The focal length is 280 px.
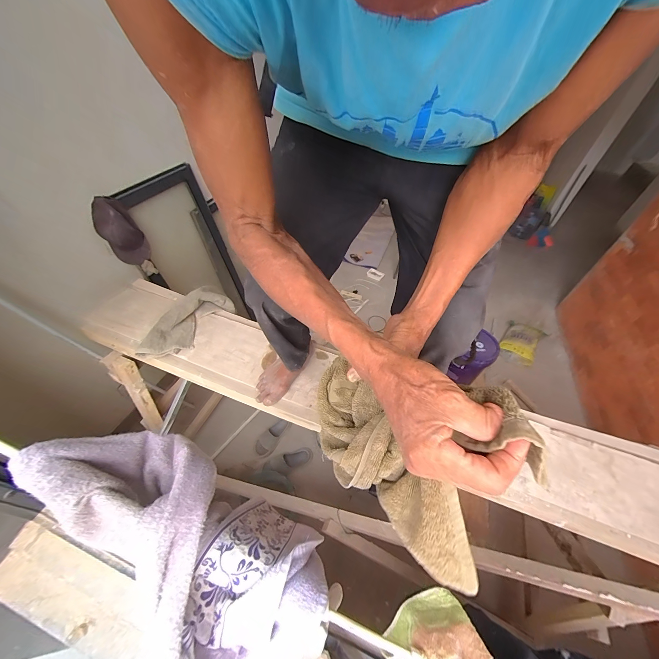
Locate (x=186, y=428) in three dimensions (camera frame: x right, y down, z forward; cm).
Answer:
(-76.9, 53.4, 149.5)

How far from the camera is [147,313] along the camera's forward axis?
0.946 metres

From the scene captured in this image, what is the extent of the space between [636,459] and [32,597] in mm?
1472

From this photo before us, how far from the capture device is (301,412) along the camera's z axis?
0.784 meters

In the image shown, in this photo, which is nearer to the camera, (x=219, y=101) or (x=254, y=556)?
(x=219, y=101)

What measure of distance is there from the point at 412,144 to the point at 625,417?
2.196 meters

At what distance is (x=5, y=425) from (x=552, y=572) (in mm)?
1784

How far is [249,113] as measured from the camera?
21.6 centimetres

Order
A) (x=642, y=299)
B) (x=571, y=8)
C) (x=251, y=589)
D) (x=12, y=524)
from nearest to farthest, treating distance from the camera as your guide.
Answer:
(x=571, y=8), (x=251, y=589), (x=12, y=524), (x=642, y=299)

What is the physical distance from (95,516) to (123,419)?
1509 millimetres

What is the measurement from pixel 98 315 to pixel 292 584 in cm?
95.6

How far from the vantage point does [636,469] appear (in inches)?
27.74

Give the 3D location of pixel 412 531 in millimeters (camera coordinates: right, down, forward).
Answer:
(98, 240, 331)

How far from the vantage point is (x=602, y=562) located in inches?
32.57

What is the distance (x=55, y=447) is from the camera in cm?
35.9

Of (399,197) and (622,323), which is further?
(622,323)

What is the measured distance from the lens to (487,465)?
0.184 meters

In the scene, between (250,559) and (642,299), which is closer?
(250,559)

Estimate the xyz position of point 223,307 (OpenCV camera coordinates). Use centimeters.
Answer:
(-39.2, -8.0, 102.4)

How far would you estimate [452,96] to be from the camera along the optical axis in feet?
0.695

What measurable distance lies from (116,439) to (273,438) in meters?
1.325

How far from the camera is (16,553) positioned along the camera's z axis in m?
0.644

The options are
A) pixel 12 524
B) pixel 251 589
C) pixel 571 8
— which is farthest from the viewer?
pixel 12 524
